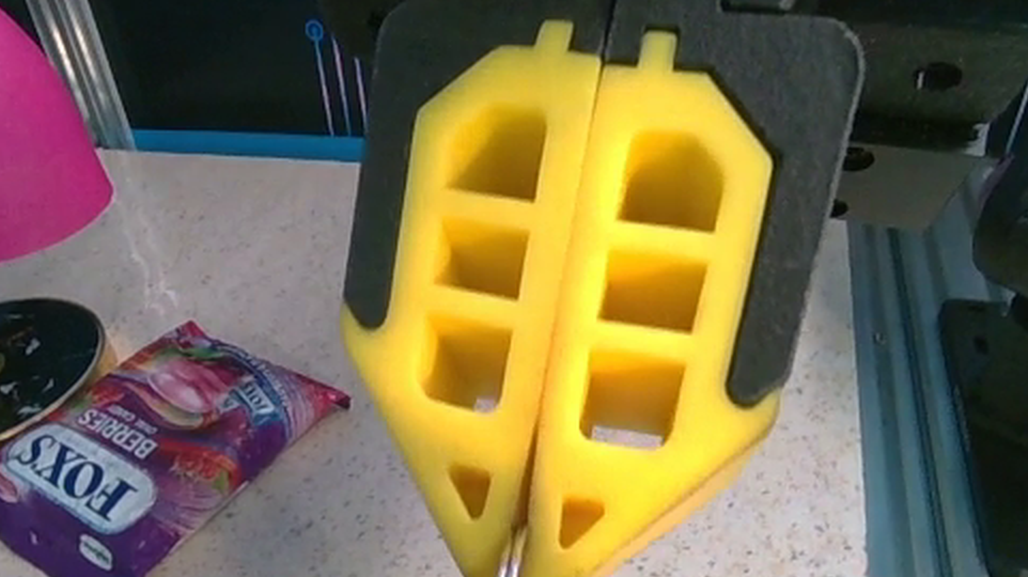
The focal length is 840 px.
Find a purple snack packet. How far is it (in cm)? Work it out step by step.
Pixel: (92, 494)
Endpoints: (28, 561), (248, 355)
Size in the image = sqrt((248 - 28)^2 + (561 - 355)^2) = 301 px
Actual size ≈ 15.0 cm
Distance = focal length * actual size / size in the image = 840 * 15.0 / 301 = 41.9 cm
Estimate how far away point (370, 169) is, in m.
0.097
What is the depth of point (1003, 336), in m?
0.376
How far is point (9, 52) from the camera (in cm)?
31.3
